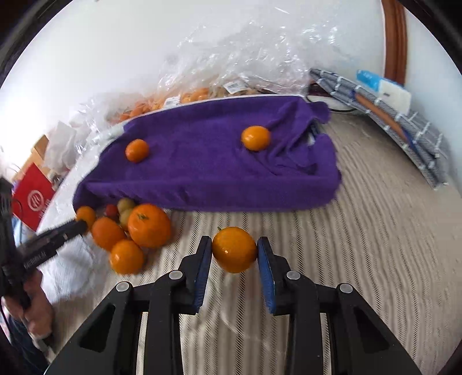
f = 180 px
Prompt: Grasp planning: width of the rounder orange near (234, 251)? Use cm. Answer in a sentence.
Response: A gripper closing on the rounder orange near (234, 251) needs an opening of about 2.9 centimetres.

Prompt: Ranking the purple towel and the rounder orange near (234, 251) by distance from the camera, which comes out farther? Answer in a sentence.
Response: Comparing the purple towel with the rounder orange near (234, 251), the object at greater depth is the purple towel.

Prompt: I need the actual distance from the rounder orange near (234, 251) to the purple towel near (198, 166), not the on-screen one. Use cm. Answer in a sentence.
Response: From the rounder orange near (234, 251) to the purple towel near (198, 166) it is 14.8 centimetres.

